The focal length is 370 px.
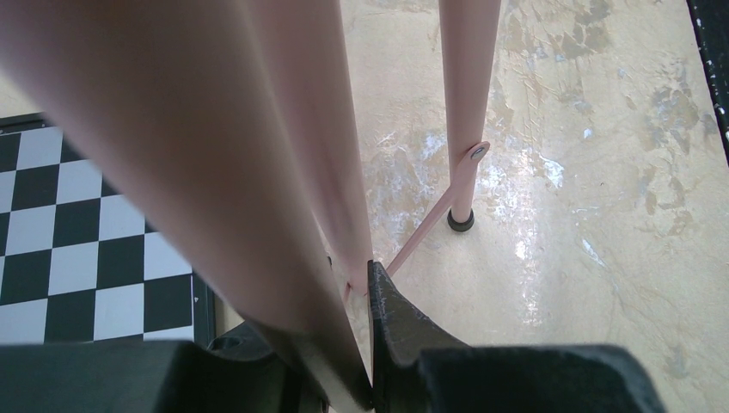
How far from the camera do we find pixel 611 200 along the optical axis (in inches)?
11.53

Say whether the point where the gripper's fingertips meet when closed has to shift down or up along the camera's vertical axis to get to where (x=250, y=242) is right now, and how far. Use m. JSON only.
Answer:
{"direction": "up", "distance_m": 0.020}

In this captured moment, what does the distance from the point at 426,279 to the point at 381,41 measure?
0.720 feet

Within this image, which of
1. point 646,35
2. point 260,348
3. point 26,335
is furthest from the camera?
point 646,35

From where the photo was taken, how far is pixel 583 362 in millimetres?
32

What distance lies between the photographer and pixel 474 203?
0.297 metres

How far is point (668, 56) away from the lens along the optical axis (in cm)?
32.6

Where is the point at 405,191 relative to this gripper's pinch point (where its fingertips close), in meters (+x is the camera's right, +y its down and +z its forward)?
(0.036, -0.039, 0.153)

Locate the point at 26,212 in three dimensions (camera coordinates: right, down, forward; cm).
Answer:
(-27.0, 0.2, 28.6)

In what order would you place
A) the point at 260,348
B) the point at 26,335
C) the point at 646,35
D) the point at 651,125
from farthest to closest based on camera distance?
the point at 646,35
the point at 651,125
the point at 26,335
the point at 260,348

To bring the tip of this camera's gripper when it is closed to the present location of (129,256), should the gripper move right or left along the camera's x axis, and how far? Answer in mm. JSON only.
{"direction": "left", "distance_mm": 173}

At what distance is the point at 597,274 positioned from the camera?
0.278 meters

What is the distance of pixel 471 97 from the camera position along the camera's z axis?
0.118 m

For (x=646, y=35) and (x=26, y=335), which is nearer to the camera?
(x=26, y=335)

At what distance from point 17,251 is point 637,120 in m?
0.508

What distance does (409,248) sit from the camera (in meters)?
0.279

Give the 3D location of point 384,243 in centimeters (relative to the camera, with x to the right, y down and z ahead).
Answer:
(1.1, 2.6, 29.0)

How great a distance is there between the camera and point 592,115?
31.3cm

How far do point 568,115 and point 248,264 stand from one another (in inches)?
13.20

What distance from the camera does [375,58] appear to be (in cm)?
33.7

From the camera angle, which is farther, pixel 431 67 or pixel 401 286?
pixel 431 67

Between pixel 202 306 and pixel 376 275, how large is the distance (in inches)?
7.59

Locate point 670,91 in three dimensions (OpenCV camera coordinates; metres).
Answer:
(0.260, -0.102, 0.317)

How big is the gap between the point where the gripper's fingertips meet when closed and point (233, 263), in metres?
0.102

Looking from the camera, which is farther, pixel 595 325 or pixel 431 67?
pixel 431 67

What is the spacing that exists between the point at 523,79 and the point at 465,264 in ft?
0.570

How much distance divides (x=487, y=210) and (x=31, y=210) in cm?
35.9
